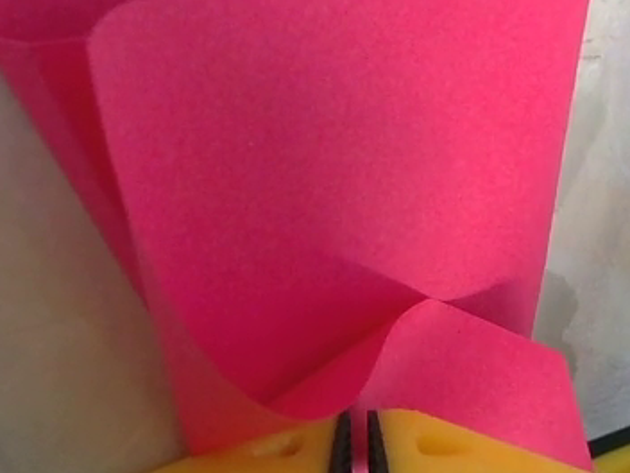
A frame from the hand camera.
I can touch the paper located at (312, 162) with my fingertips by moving 0 centimeters left, 4 centimeters up and 0 centimeters forward.
